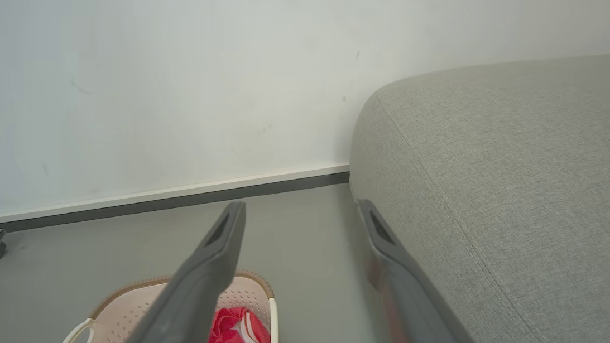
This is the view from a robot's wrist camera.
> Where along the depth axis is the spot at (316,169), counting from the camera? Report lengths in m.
The spot at (316,169) sits about 0.720 meters away.
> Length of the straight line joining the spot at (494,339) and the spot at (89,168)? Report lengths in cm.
Looks like 81.0 centimeters.
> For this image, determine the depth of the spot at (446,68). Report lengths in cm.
58.6 centimeters or so.
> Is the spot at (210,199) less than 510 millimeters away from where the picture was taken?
nope
